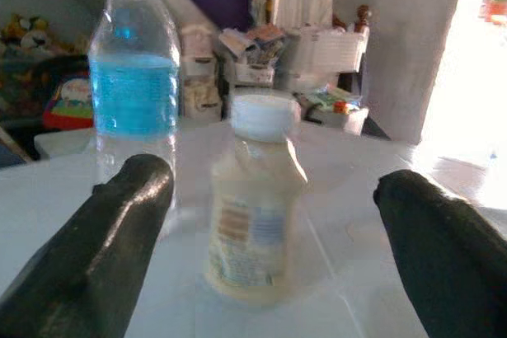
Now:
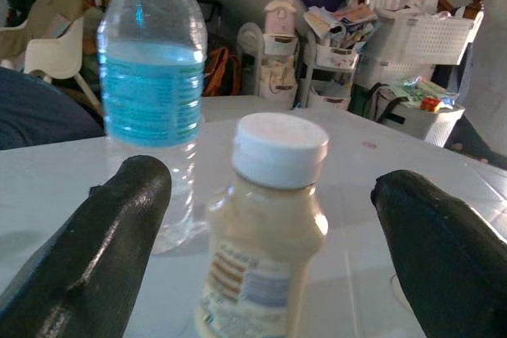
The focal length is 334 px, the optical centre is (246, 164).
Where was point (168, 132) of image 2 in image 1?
[158, 126]
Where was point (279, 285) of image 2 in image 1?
[278, 224]
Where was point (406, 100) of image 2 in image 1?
[321, 105]
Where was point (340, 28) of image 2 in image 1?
[255, 46]
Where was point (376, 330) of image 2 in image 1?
[344, 266]
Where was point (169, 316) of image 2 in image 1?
[179, 286]
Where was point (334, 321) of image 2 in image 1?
[312, 265]
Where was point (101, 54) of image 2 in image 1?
[94, 64]
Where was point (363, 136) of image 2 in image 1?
[295, 134]
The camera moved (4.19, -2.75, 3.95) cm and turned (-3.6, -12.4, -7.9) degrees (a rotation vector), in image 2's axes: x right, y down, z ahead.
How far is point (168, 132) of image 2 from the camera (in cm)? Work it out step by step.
In image 1: (158, 126)
Lens distortion: small
Without the rotation = (158, 126) rotated by (3.6, 12.4, 7.9) degrees = (239, 99)
Disparity in x = 239 - 168 = 71 px
Pixels from centre = 239 - 246 = -7 px
Depth = (focal length * move right - pixels from centre * move ahead) / disparity = (334 * 4.19 - (-7) * 3.95) / 71 = (1399.46 - (-27.65)) / 71 = 1427.11 / 71 = 20.1 cm
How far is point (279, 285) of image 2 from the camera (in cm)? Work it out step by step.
In image 1: (278, 224)
Lens distortion: small
Without the rotation = (278, 224) rotated by (3.6, 12.4, 7.9) degrees = (345, 214)
Disparity in y = 214 - 285 = -71 px
Pixels from centre = 214 - 164 = 50 px
Depth = (focal length * move down - pixels from centre * move ahead) / disparity = (334 * (-2.75) - 50 * 3.95) / (-71) = (-918.5 - 197.5) / (-71) = -1116 / (-71) = 15.7 cm
